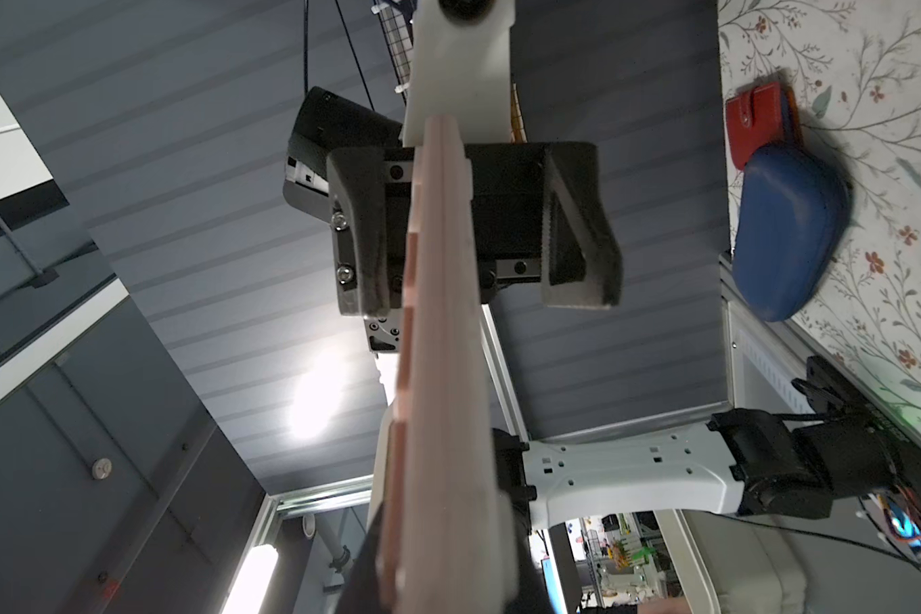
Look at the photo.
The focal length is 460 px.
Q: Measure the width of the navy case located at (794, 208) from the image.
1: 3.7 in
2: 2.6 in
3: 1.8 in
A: 1
